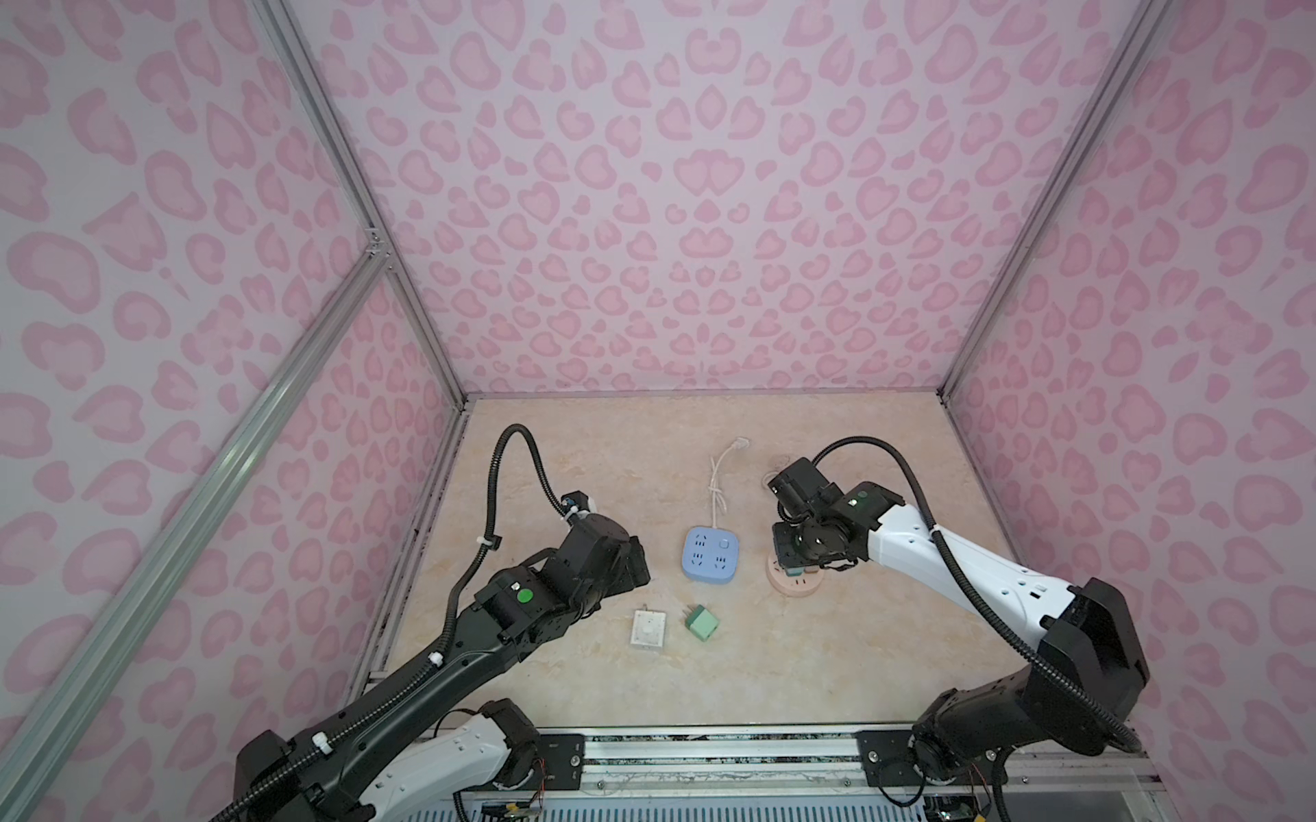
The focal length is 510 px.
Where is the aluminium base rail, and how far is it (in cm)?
(746, 766), 75.9 cm
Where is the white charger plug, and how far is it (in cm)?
(647, 625), 85.3 cm
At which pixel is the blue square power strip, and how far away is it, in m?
(712, 554), 0.935 m
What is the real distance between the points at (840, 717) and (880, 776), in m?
0.092
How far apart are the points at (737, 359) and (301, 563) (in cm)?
90.4
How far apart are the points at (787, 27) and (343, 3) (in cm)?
62.0
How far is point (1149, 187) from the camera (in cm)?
74.5
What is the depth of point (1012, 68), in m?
0.770
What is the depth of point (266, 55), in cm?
70.5
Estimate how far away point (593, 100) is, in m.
0.806
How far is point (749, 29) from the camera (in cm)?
74.3
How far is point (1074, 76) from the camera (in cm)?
77.5
